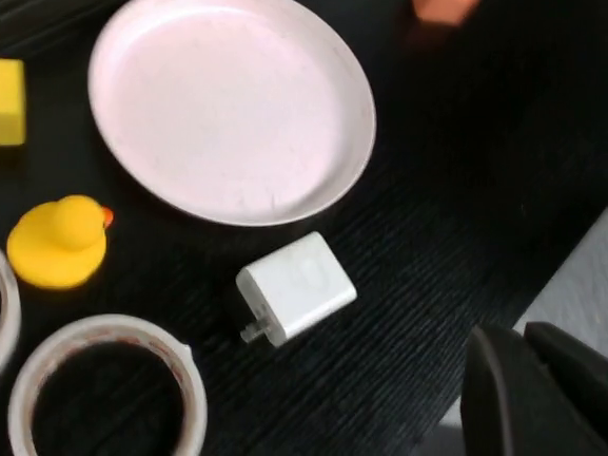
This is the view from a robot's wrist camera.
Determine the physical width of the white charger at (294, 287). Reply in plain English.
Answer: A gripper closing on the white charger at (294, 287) needs an opening of about 5.9 centimetres.
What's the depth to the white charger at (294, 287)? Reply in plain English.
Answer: From the viewpoint of this photo, the white charger at (294, 287) is 35.5 centimetres away.
